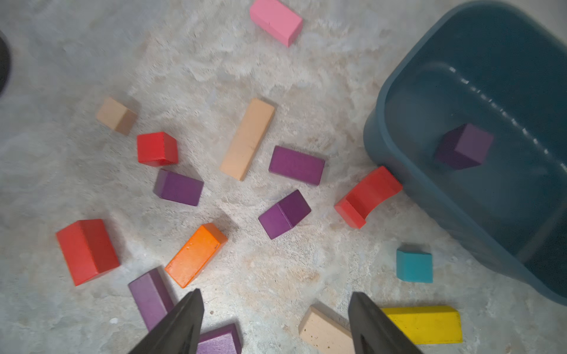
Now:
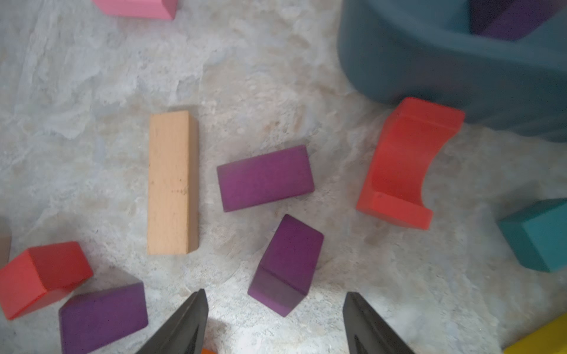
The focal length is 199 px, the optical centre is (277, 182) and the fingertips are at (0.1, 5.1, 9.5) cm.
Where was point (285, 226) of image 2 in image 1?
[294, 195]
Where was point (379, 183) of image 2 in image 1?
[352, 200]
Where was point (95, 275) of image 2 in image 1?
[179, 164]
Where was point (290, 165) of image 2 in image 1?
[312, 166]
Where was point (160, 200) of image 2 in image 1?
[238, 145]
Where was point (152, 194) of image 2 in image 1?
[234, 140]
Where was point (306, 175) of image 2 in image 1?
[318, 176]
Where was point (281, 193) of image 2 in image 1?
[300, 177]
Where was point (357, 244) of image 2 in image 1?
[325, 224]
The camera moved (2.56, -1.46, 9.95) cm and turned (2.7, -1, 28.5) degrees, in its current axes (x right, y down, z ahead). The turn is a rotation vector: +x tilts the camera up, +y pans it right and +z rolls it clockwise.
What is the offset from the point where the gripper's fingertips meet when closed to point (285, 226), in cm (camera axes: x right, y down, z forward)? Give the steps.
Match in image 1: (294, 195)
Lens distortion: small, but non-square pixels can throw off triangulation
Depth by eye ≈ 12.7 cm
Right of the camera ≈ 0.5 cm
Down from the camera ≈ 2.6 cm
From the fingertips = (right, down, depth) - fingertips = (0.5, 2.6, 12.7) - (0.1, 5.1, 9.5) = (0.4, -2.5, 3.2) cm
Between the fingers? no
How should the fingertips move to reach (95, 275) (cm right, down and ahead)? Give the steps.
Match in image 1: (179, 164)
Lens distortion: small
Without the rotation = (179, 164) rotated by (-2.7, 1, -28.5) degrees = (188, 221)
Disparity in x = 188 - 95 = 93 px
Pixels from centre = 188 - 277 = -89 px
Depth = (focal length · move right - pixels from centre · move ahead) / disparity = (199 · 2.56 - (-89) · 9.95) / 93 = (509.44 - (-885.55)) / 93 = 1394.99 / 93 = 15.0 cm
Right of the camera ≈ -13.8 cm
Down from the camera ≈ 6.6 cm
From the fingertips = (right, down, depth) - fingertips = (-13.8, 6.6, 15.0) - (0.1, 5.1, 9.5) = (-13.9, 1.5, 5.5) cm
Between the fingers? no
